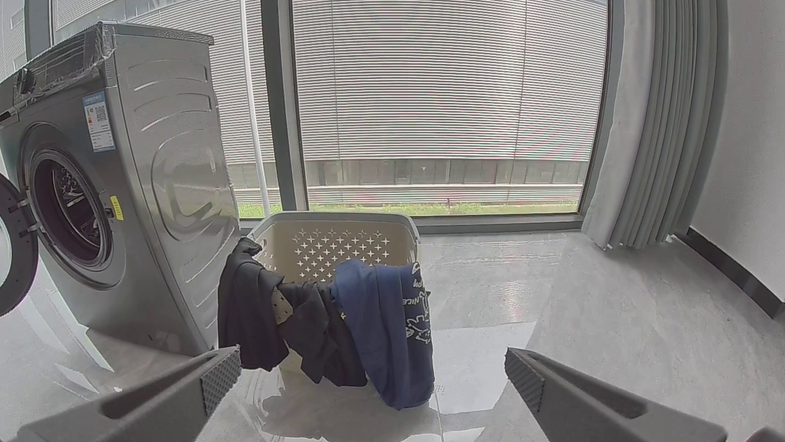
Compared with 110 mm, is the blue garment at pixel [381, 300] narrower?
nope
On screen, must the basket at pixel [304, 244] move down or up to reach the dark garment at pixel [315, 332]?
down
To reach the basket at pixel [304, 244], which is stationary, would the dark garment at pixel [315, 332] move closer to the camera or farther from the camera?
farther
